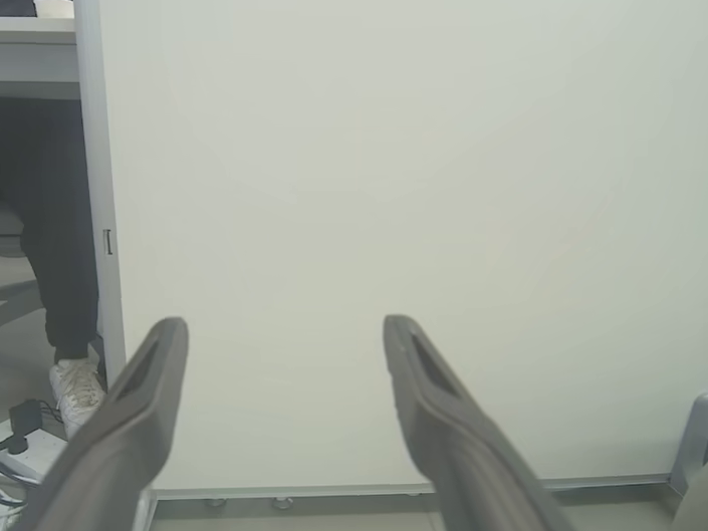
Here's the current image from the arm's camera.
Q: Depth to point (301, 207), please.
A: Measured from the camera, point (301, 207) is 66.9 centimeters away.
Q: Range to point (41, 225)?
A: From where the picture was taken, point (41, 225) is about 94.9 centimeters away.
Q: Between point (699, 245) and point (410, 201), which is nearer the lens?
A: When point (410, 201) and point (699, 245) are compared by distance to the camera, the closer is point (410, 201).
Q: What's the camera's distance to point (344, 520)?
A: Measured from the camera, point (344, 520) is 84.2 centimeters away.
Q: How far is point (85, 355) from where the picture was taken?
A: The distance between the lens and point (85, 355) is 104.8 centimeters.
